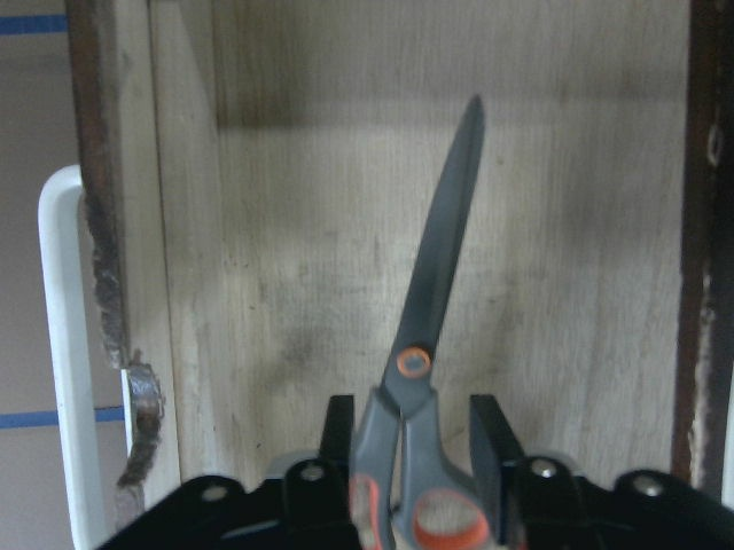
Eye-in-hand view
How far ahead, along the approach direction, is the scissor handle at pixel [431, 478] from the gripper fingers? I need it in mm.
~34 mm
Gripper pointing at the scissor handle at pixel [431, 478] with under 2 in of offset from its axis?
yes
